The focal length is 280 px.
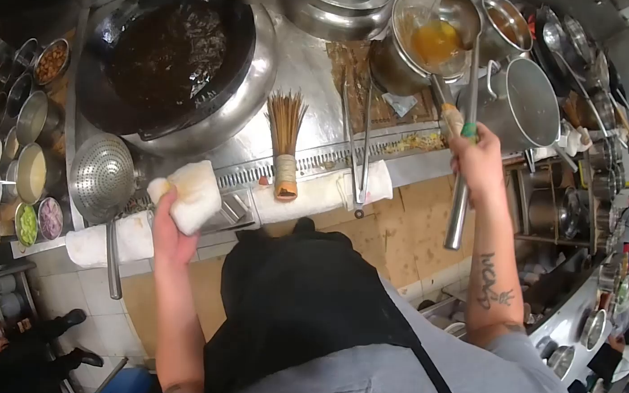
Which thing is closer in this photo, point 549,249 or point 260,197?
point 260,197

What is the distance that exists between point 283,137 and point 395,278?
45.39 inches

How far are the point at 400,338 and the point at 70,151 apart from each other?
893 mm

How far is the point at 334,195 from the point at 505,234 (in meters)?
0.42

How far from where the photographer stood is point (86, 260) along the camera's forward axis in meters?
0.53

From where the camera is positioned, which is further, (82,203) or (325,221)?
(325,221)

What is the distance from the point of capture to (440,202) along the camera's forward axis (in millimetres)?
1572

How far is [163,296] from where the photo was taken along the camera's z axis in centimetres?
36.0

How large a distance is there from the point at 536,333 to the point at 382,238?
94.1cm

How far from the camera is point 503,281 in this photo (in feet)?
1.02

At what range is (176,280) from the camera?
1.241ft

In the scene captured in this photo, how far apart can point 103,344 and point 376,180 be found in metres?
1.71

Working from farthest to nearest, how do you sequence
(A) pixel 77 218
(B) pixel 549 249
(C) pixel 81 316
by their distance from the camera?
(B) pixel 549 249
(C) pixel 81 316
(A) pixel 77 218

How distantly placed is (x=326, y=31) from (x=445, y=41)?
0.34 meters

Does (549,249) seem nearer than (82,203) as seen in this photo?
No

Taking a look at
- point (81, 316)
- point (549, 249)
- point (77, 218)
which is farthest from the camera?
point (549, 249)

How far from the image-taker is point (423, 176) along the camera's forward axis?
2.471 feet

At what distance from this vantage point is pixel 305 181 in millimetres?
658

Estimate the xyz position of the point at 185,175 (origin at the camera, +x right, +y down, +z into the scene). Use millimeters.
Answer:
(-230, -37, 456)

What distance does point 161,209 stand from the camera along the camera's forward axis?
1.270 ft

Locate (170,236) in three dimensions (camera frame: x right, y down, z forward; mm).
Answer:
(-226, 62, 389)

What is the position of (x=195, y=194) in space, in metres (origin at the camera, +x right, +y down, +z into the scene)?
(-0.191, -0.003, 0.414)

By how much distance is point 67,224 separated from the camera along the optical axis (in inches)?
20.81
